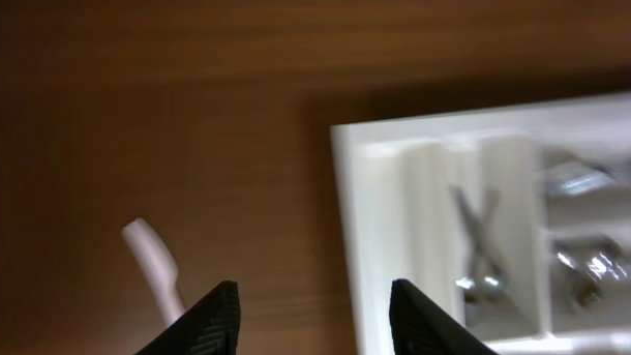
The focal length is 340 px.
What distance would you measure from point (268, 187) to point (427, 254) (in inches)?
7.31

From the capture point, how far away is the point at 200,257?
36.2cm

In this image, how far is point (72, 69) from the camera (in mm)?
356

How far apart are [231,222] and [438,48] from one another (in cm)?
28.7

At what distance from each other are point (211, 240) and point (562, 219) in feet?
1.21

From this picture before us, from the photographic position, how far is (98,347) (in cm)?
36.6

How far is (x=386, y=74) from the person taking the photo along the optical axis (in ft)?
1.17

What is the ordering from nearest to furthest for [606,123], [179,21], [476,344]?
[476,344] < [606,123] < [179,21]

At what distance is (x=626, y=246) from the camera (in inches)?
14.04

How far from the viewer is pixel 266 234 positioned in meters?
0.36

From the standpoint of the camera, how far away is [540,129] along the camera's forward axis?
30.9 cm

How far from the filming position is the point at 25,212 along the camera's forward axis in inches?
14.23

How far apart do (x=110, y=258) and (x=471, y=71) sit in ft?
1.43

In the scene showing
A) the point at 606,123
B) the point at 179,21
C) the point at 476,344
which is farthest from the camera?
the point at 179,21

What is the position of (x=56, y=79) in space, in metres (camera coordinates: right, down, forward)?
(-0.276, -0.105, 0.357)

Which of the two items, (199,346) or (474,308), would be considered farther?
(474,308)

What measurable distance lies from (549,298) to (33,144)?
0.57m

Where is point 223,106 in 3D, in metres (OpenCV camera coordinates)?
(-0.097, -0.076, 0.357)

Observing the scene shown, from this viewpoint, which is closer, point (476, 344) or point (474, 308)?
point (476, 344)

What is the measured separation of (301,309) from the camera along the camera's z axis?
0.36 metres

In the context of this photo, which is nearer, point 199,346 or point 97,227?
point 199,346

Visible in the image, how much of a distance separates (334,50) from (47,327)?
434 millimetres

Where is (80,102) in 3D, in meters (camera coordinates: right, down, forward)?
(-0.252, -0.080, 0.357)
